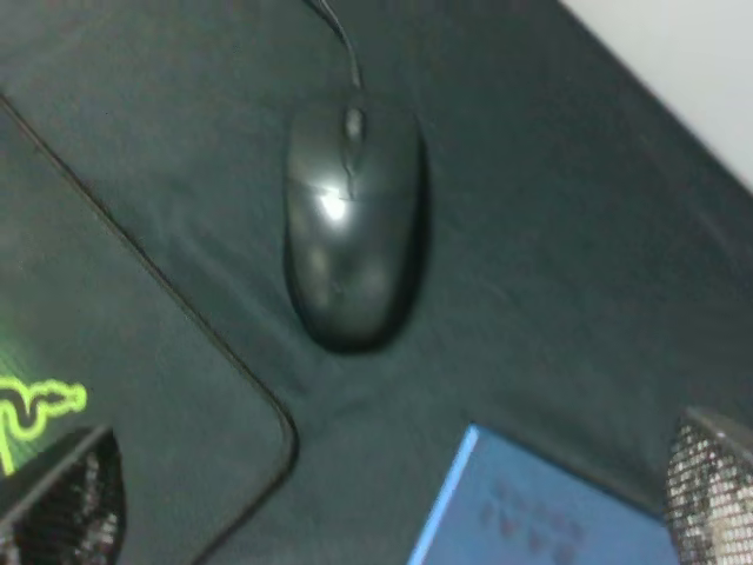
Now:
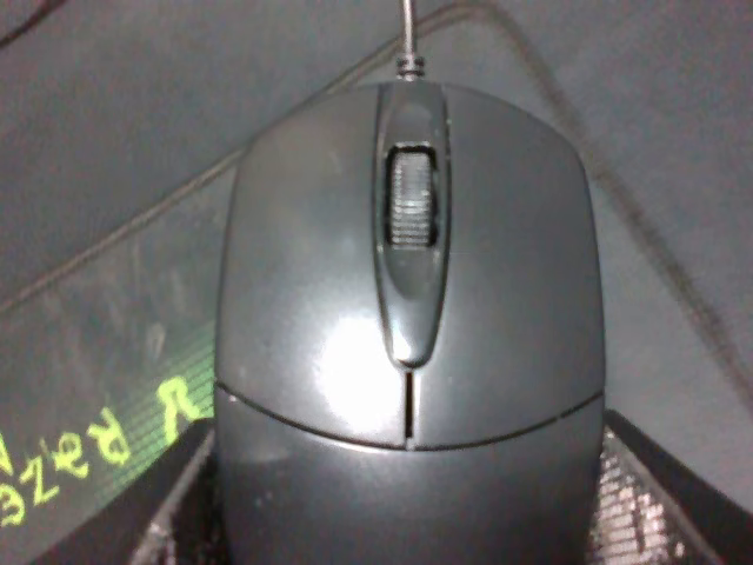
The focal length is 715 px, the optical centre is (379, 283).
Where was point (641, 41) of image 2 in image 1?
[70, 50]
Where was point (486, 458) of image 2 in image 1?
moved
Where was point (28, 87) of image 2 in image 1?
out of view
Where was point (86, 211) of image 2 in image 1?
out of view
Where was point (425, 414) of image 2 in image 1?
moved
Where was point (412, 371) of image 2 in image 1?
moved
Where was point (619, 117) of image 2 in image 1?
[61, 98]
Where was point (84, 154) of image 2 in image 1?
out of view
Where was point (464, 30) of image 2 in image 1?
out of view
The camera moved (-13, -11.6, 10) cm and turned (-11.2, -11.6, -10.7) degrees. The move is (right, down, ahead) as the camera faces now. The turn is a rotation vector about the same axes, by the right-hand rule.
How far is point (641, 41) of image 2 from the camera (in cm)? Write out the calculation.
Same point in image 1: (70, 50)
Lens distortion: small
With the camera's turn undone = (70, 50) rotated by (11.2, 11.6, 10.7) degrees = (271, -141)
Shift in x = 271 − 641 = -370 px
Pixels from centre = 271 − 379 = -108 px
Depth = (focal length × move right − pixels from centre × move ahead) ÷ shift = (715 × (-13) − (-108) × 10) ÷ (-370) = (-9295 − (-1080)) ÷ (-370) = -8215 ÷ (-370) = 22.2 cm
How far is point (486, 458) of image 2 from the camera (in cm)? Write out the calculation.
Same point in image 1: it moved, so can't triangulate
Depth by eye ≈ 8.2 cm
